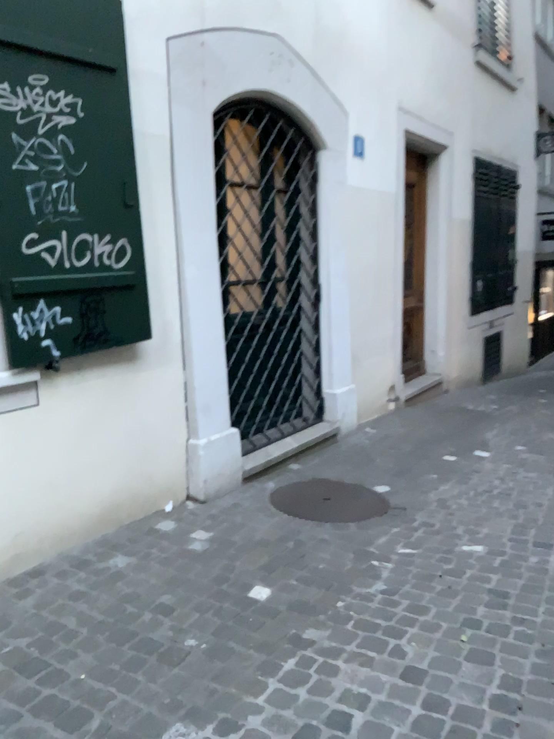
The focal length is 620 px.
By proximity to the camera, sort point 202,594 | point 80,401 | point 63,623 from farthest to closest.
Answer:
point 80,401 → point 202,594 → point 63,623

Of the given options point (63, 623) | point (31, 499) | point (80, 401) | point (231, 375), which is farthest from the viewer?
point (231, 375)

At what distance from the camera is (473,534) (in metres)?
3.21

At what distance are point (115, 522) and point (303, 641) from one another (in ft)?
4.47

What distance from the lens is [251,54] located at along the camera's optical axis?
12.6 feet

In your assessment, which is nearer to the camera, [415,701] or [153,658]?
[415,701]

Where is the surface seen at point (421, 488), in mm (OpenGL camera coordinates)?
(927, -806, -3945)

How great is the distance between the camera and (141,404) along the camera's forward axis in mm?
3330

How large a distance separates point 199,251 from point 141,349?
2.28 ft

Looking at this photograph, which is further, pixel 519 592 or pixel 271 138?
pixel 271 138

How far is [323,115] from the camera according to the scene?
4656 mm

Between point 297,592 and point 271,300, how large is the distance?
2470mm

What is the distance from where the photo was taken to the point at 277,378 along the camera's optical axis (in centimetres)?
461

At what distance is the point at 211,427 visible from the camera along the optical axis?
370 centimetres

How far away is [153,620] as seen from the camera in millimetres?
2375

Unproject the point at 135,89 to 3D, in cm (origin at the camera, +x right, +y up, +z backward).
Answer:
(-71, 137, -312)

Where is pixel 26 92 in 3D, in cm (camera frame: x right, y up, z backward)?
(-103, 111, -256)

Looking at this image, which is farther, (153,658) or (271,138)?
(271,138)

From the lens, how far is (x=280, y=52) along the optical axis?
409 cm

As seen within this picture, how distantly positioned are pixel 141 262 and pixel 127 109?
74 centimetres

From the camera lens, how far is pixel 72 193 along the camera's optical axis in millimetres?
2771

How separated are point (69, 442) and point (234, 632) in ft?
4.03

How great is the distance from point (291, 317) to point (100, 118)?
222 centimetres
